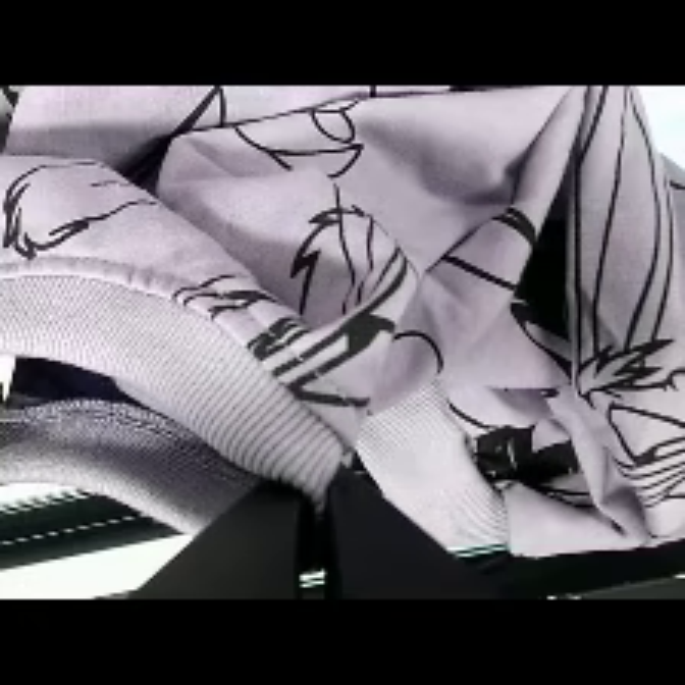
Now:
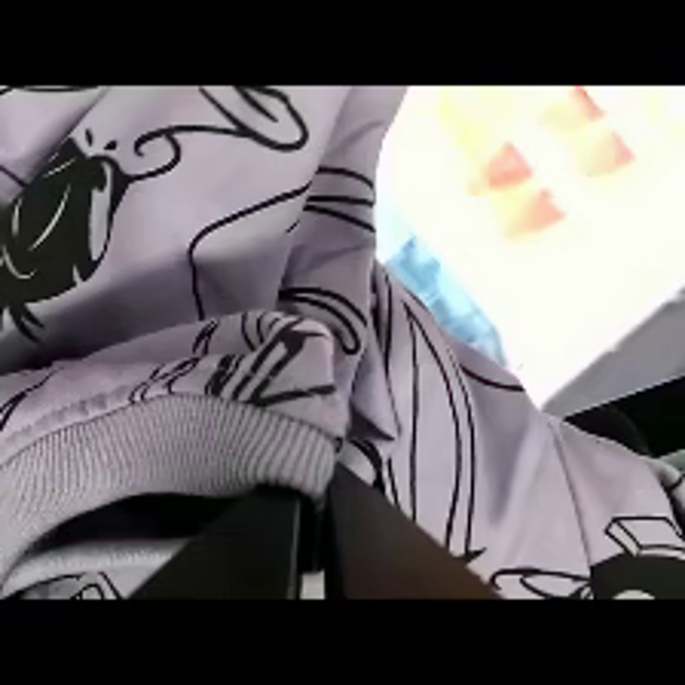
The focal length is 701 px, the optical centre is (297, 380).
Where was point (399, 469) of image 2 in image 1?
[584, 248]
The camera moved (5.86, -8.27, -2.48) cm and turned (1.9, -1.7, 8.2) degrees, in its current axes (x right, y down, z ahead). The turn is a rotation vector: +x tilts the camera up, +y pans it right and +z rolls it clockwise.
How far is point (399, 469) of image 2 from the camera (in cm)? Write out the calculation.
In image 1: (584, 248)
Lens distortion: small
Without the rotation = (584, 248) rotated by (-1.9, 1.7, -8.2) degrees = (586, 229)
Disparity in y = 229 - 469 = -240 px
Pixels from centre = 229 - 380 = -151 px
Depth = (focal length * move down - pixels from centre * move ahead) / disparity = (701 * (-8.27) - (-151) * (-2.48)) / (-240) = (-5797.27 - 374.48) / (-240) = -6171.75 / (-240) = 25.7 cm
